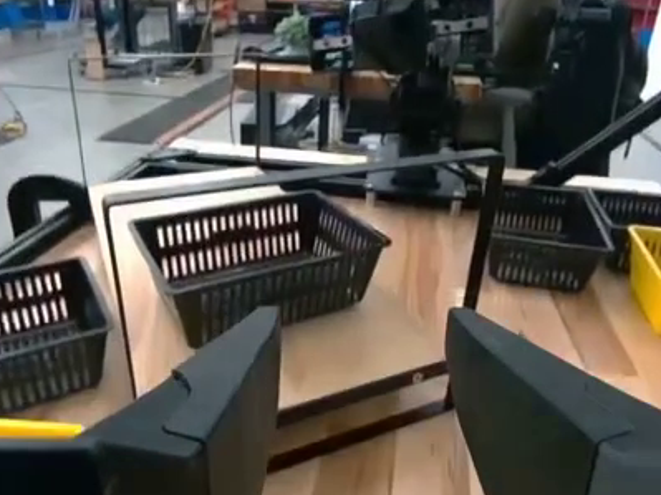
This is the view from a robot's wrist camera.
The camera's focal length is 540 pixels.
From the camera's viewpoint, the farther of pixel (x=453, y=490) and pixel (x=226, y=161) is pixel (x=226, y=161).
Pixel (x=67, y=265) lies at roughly 0.419 m from the camera.
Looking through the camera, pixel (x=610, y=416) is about 0.064 m away.
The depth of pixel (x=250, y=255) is 0.438 m.
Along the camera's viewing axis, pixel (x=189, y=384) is 0.070 m out.
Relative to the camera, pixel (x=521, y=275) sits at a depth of 0.509 m.
